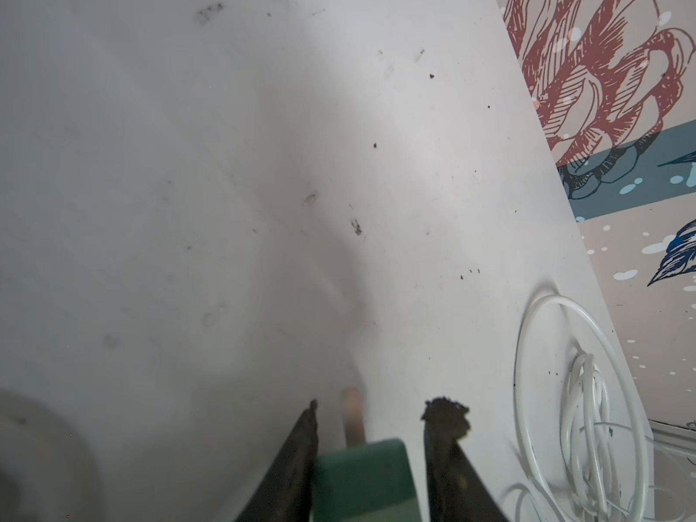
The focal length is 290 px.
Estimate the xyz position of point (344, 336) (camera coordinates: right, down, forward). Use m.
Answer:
(-0.001, 0.028, 0.119)

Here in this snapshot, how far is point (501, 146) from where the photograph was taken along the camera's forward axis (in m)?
0.22

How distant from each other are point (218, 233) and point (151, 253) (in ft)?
0.06

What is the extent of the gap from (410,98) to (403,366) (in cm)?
13.2

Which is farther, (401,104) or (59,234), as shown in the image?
(401,104)

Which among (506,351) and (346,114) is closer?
(346,114)

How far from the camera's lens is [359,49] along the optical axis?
0.449 feet

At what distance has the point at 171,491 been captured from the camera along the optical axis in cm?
8.1

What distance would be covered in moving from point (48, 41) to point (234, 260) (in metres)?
0.06

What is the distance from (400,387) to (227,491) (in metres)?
0.08

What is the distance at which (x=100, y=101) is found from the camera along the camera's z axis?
0.08m

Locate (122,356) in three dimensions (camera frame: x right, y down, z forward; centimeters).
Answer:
(-5.6, 2.2, 7.8)

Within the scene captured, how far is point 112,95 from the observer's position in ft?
0.26

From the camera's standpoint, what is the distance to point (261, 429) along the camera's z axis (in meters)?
0.10

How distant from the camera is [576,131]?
12.32 inches

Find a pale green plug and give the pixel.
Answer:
(364, 479)

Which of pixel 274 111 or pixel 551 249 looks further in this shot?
pixel 551 249

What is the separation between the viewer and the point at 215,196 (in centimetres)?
9.4
